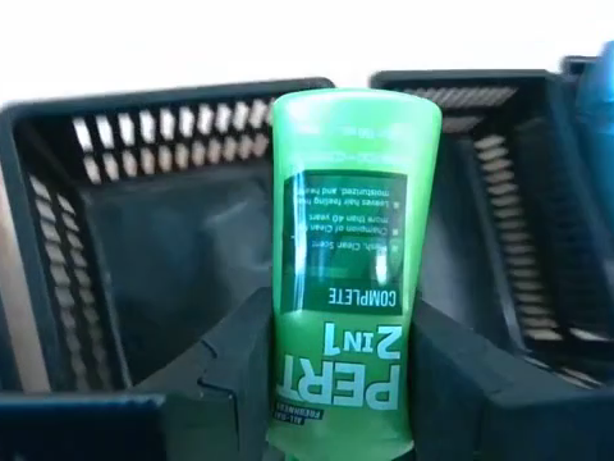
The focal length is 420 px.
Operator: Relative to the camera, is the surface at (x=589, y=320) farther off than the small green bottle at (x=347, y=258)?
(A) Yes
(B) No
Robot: A
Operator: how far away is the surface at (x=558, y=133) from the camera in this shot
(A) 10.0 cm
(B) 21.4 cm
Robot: B
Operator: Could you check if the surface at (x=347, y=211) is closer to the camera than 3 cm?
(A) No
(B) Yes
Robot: A
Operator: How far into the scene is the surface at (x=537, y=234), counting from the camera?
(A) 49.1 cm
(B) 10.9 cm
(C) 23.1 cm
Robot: C
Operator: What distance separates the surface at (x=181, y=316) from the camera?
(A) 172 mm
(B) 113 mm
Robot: A
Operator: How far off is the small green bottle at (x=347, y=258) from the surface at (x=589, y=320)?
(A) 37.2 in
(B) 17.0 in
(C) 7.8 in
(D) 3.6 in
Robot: C
